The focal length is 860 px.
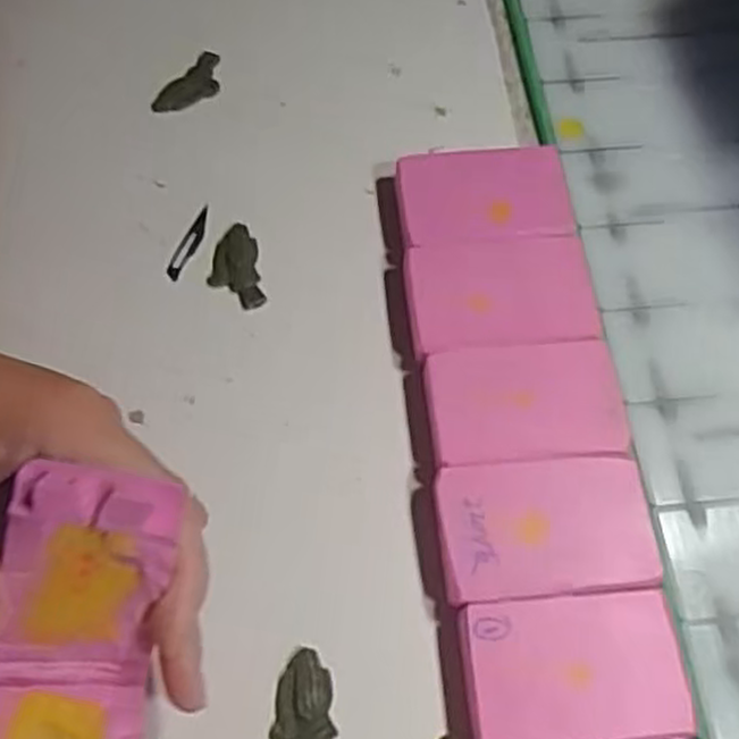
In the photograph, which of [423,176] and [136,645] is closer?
[136,645]

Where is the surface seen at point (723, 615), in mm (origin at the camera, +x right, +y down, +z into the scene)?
(118, 82, 297)

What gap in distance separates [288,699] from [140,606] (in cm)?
6.7

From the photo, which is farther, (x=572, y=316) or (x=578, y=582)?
(x=572, y=316)

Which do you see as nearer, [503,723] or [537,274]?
[503,723]

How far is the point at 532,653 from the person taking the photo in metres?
0.280

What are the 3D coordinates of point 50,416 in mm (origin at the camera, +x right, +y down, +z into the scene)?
(-94, 14, 252)

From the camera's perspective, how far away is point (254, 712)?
28.6 cm

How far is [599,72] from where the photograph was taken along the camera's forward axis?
0.384 m

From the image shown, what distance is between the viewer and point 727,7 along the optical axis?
0.401 metres

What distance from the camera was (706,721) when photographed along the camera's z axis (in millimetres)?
284

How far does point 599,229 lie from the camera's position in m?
0.352

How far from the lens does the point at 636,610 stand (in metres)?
0.286

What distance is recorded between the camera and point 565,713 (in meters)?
0.274

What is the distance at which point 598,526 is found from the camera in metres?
0.296

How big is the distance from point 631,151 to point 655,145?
11mm

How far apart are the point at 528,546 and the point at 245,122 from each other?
0.217 metres

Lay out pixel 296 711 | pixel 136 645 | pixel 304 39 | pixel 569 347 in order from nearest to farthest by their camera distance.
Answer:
pixel 136 645 → pixel 296 711 → pixel 569 347 → pixel 304 39

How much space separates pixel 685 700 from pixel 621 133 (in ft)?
0.738

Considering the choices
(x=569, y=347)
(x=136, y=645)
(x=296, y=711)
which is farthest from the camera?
(x=569, y=347)

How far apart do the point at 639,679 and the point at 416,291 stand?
0.151m

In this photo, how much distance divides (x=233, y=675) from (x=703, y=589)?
0.160 m

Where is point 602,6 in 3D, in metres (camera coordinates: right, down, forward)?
(0.110, -0.171, 0.396)
